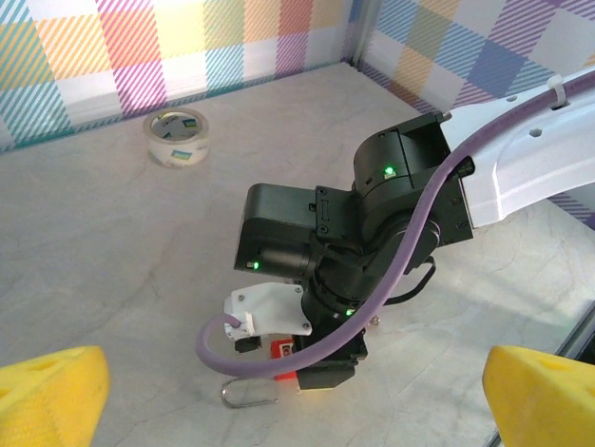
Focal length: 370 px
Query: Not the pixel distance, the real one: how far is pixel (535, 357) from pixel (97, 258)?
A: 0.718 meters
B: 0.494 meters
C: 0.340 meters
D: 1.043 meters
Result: B
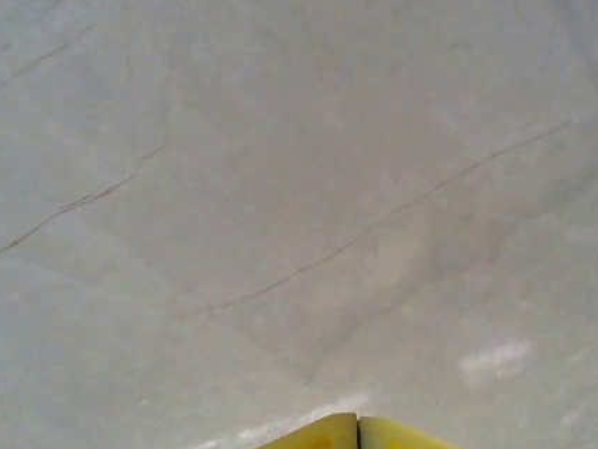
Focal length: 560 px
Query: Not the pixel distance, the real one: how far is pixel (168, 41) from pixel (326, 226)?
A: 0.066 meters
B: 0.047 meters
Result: B
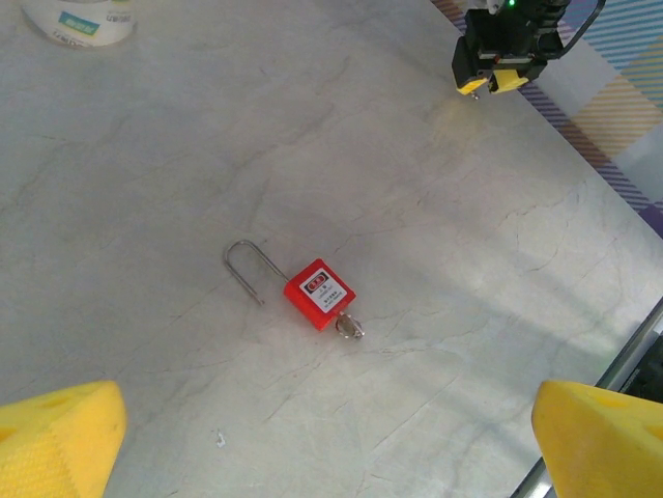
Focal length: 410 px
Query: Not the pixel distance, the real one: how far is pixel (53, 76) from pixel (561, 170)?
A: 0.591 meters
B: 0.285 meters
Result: A
